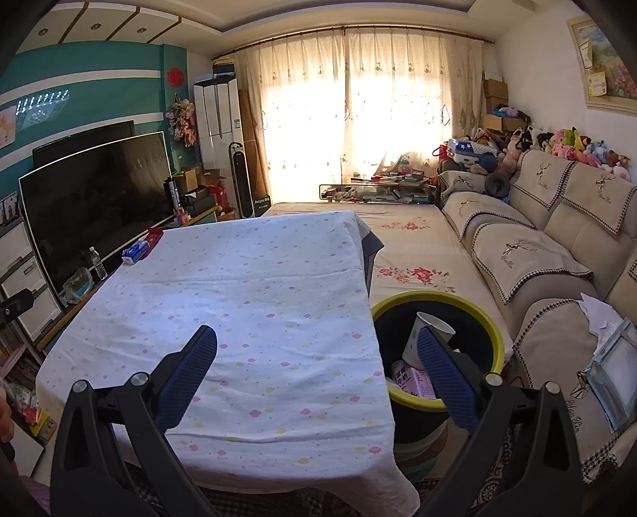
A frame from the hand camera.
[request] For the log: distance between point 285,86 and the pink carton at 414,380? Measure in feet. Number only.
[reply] 10.1
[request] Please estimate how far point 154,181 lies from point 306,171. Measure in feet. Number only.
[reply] 5.8
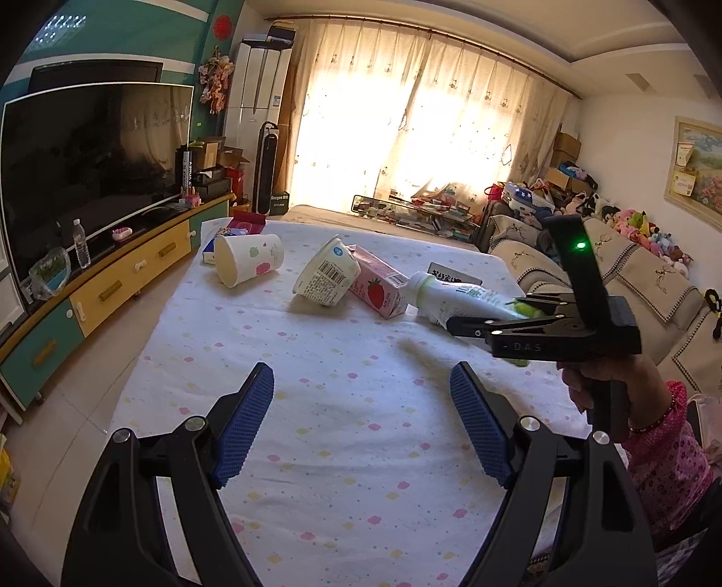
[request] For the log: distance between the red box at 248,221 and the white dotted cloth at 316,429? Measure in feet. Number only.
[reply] 1.3
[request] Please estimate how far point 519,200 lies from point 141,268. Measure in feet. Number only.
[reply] 9.2
